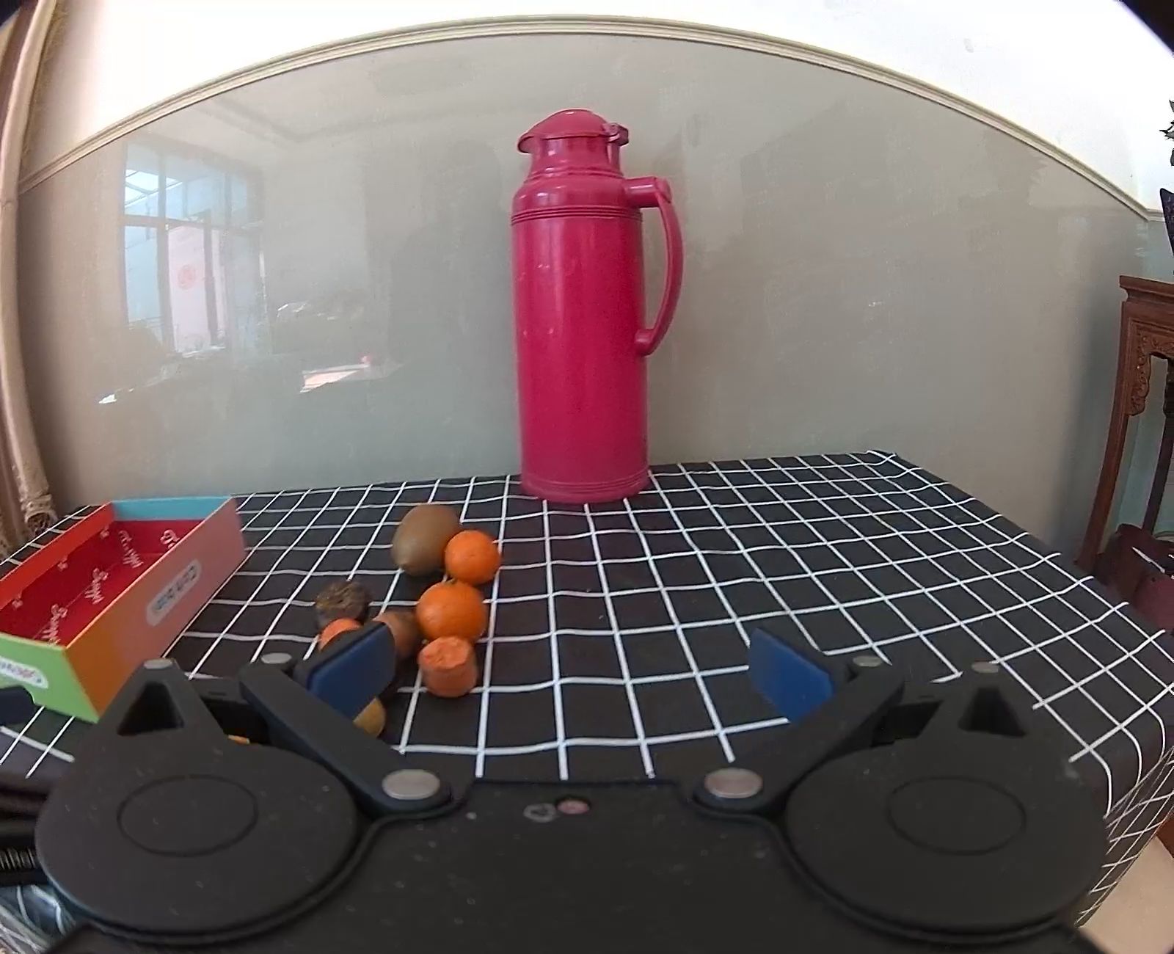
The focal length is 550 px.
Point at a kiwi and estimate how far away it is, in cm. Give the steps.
Pixel: (422, 538)
Opposite edges: (408, 574), (438, 504)
Size in pixels = √((438 − 408)² + (574 − 504)²) = 76 px
Physical size ≈ 5.7 cm
Distance = focal length × physical size / size in pixels = 550 × 5.7 / 76 = 41.2 cm
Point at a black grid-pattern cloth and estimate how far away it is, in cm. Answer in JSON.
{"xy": [625, 610], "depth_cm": 34.8}
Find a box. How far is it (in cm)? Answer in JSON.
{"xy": [148, 548], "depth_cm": 41.2}
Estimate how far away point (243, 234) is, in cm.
51.2
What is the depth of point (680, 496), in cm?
53.0
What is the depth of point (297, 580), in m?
0.388
